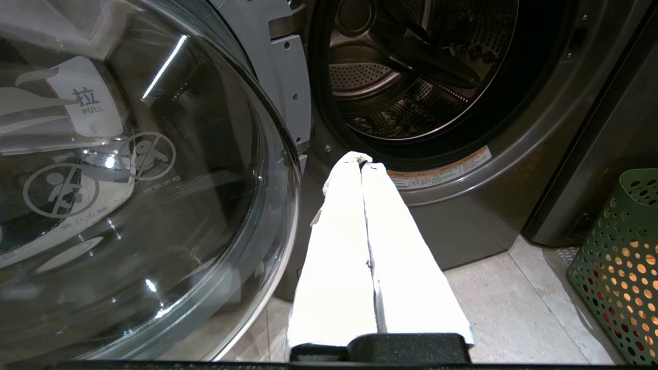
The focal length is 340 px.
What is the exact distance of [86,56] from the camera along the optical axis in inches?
14.95

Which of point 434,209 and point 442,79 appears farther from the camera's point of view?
point 442,79

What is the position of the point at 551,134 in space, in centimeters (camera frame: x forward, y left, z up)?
(64.5, -43.3, 10.6)

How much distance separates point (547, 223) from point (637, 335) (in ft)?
0.965

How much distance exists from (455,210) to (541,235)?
367 mm

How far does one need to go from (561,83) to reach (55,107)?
78.9 cm

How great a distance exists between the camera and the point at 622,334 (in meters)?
0.692

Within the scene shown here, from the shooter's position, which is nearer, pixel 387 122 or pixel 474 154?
pixel 474 154

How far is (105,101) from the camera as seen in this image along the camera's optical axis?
0.411m

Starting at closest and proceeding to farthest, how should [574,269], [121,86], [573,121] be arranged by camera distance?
[121,86] → [573,121] → [574,269]

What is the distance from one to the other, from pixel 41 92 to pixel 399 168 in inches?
21.14

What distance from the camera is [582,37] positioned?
1.847ft

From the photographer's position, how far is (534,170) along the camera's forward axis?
70.7 cm

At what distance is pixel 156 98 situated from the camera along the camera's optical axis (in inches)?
16.80

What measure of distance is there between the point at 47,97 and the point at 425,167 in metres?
0.588

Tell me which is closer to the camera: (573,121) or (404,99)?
(573,121)

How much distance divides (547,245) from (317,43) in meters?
0.863

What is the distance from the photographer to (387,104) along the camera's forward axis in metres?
1.033

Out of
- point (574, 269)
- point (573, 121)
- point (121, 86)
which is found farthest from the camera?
point (574, 269)

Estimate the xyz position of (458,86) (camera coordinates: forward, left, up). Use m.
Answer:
(0.863, -0.336, 0.266)

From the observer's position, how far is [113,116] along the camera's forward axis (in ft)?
1.390

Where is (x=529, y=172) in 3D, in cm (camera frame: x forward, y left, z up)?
(70.7, -42.7, 3.5)

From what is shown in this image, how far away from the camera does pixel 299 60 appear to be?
39.0cm
